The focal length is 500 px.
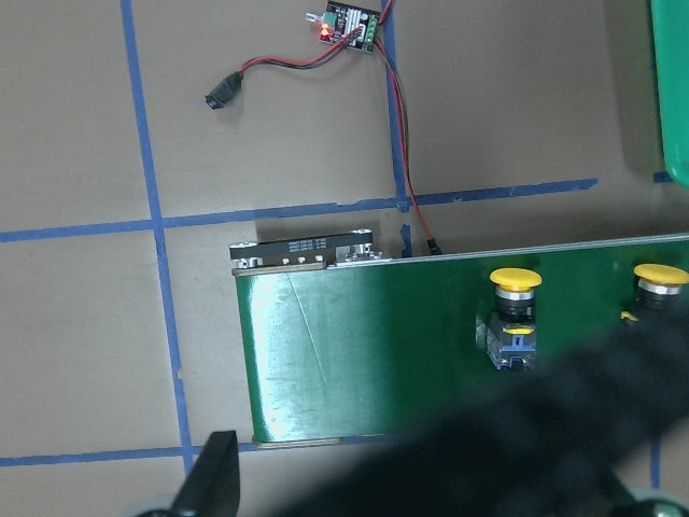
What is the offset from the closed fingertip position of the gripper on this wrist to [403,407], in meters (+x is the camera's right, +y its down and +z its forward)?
(0.036, 0.070, 0.272)

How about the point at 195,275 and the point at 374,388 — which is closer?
the point at 374,388

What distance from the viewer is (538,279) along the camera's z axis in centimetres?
39.3

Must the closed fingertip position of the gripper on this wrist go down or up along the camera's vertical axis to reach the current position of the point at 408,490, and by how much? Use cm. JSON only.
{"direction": "down", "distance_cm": 4.1}

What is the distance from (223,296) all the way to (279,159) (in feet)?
0.480

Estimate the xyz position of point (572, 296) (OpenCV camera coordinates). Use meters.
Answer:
(0.186, 0.030, 0.413)

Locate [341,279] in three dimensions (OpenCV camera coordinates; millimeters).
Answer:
(-5, 16, 419)

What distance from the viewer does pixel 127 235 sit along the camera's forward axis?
0.493m

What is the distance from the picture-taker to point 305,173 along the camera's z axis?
0.479 m

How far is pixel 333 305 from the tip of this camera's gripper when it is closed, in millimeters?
264

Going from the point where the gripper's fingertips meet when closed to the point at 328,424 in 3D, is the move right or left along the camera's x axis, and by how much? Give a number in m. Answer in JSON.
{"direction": "left", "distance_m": 0.029}

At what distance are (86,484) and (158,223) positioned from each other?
294mm

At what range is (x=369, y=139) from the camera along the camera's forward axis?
18.61 inches

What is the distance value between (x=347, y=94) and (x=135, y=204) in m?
0.232

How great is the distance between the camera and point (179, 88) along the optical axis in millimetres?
472

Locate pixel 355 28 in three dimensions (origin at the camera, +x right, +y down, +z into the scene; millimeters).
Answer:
(7, -208, 447)

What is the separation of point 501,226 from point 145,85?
14.34 inches

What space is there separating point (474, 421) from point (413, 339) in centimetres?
17.1

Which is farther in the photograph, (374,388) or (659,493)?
(659,493)

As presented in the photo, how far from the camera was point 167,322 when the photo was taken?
1.653 feet

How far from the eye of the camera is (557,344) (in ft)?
1.375

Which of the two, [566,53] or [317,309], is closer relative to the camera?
[317,309]

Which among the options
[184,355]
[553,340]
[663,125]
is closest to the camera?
[553,340]

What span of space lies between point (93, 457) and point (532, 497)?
47.9cm

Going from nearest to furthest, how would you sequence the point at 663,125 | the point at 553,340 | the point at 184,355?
the point at 553,340 → the point at 663,125 → the point at 184,355

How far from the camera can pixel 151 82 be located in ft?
1.550

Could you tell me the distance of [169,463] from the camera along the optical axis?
525 mm
